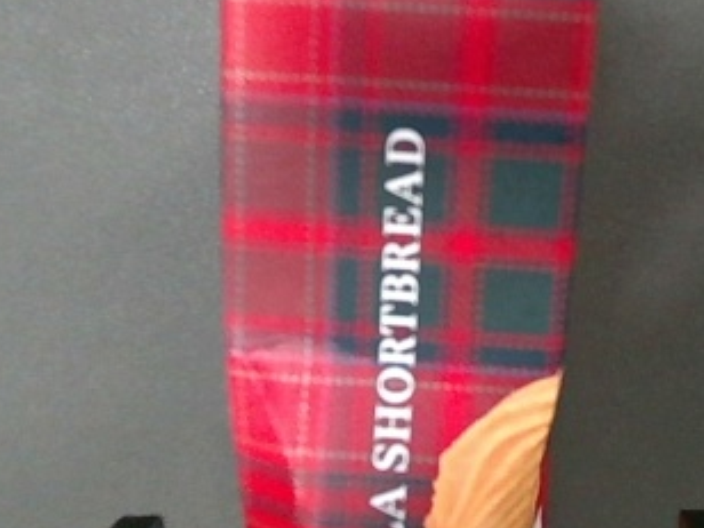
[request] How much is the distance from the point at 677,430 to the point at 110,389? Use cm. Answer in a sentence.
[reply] It comes to 13.3 cm.
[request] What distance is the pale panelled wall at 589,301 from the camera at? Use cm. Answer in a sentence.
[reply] I don't see a pale panelled wall.
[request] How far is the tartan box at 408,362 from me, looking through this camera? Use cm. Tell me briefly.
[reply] Around 10.3 cm.
